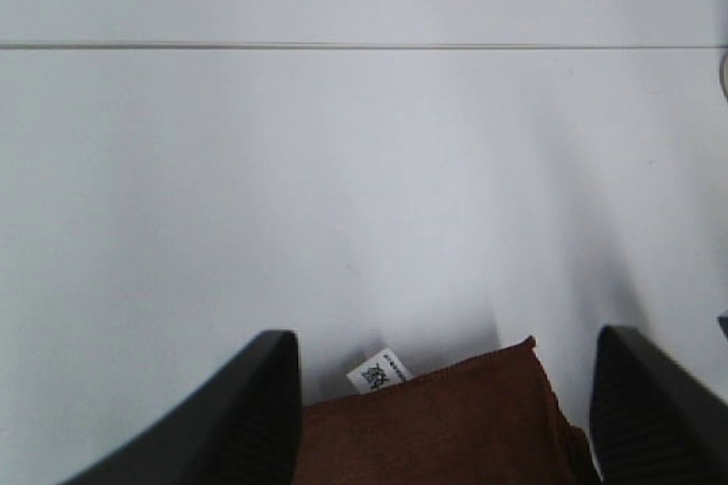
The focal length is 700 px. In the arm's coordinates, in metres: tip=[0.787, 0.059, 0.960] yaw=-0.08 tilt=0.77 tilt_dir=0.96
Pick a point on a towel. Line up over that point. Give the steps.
Towel: pixel (421, 465)
Spot straight below the gripper: (209, 387)
Error right in the image ≈ 0.088 m
Error up in the image ≈ -0.032 m
Image right, in the arm's axes = (cos(yaw), sin(yaw)) = (cos(-0.08), sin(-0.08)) = (0.997, -0.080)
Image up, in the arm's axes = (-sin(yaw), cos(yaw)) = (0.080, 0.997)
Move = error right × image right + error up × image up = 0.088 × (0.997, -0.080) + (-0.032) × (0.080, 0.997) = (0.085, -0.039) m
Target = tip + move = (0.787, 0.059) + (0.085, -0.039) = (0.872, 0.020) m
Length of the move = √(0.085² + (-0.039)²) = 0.094 m
Lined up already (within 0.02 m)? 0.094 ≥ 0.02, so no
